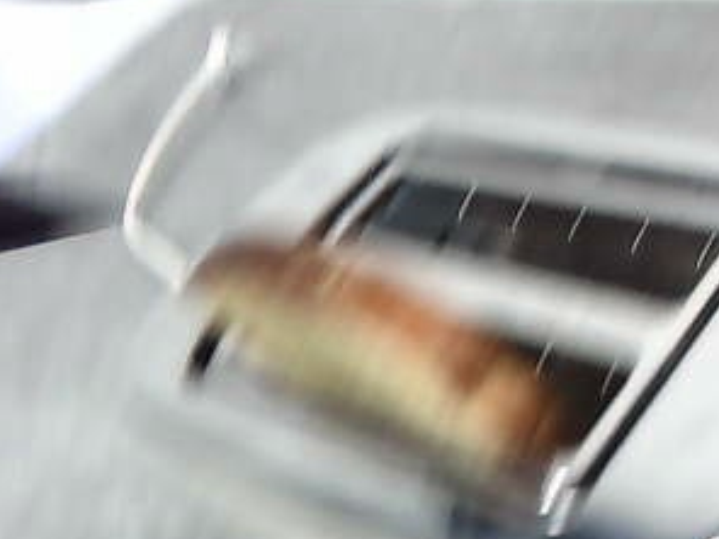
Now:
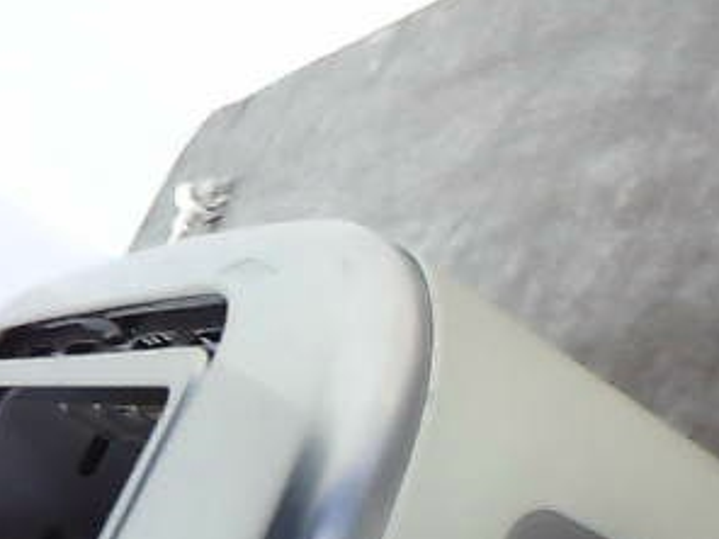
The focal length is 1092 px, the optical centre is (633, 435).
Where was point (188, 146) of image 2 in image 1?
[193, 9]
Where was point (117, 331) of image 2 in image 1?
[615, 172]
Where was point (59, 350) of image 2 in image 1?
[519, 167]
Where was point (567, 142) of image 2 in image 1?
hidden
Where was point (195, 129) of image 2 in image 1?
out of view
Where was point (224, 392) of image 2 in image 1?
out of view
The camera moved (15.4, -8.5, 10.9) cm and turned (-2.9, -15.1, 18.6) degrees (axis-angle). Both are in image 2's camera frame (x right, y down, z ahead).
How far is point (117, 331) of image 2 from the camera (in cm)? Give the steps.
In image 1: (615, 172)
Lens distortion: small
Without the rotation = (615, 172) rotated by (2.9, 15.1, -18.6) degrees = (808, 80)
Shift in x = 808 - 117 = 691 px
Pixels from centre = 808 - 633 = 175 px
Depth = (focal length · move right - pixels from centre · move ahead) / shift = (1092 · 15.4 - 175 · 10.9) / 691 = (16816.8 - 1907.5) / 691 = 14909.3 / 691 = 21.6 cm
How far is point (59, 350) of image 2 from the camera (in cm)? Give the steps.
In image 1: (519, 167)
Lens distortion: small
Without the rotation = (519, 167) rotated by (2.9, 15.1, -18.6) degrees = (714, 114)
Shift in x = 714 - 59 = 655 px
Pixels from centre = 714 - 633 = 81 px
Depth = (focal length · move right - pixels from centre · move ahead) / shift = (1092 · 15.4 - 81 · 10.9) / 655 = (16816.8 - 882.9) / 655 = 15933.9 / 655 = 24.3 cm
